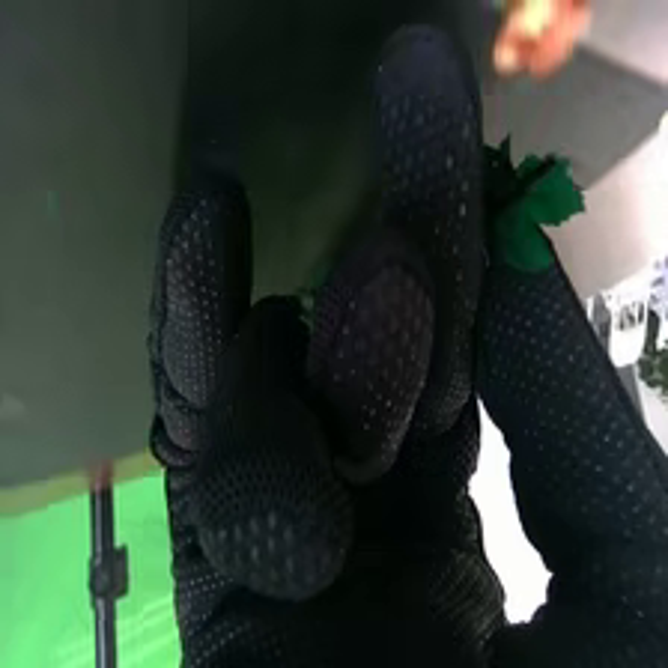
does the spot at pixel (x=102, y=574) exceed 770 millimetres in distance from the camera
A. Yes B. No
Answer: B.
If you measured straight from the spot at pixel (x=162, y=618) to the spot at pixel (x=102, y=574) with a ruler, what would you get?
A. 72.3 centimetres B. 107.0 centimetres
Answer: A.
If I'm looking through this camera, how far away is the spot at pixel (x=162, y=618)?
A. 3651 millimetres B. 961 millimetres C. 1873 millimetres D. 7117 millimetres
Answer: B.
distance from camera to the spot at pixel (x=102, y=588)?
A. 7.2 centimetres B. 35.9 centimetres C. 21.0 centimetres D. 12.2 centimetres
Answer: B.
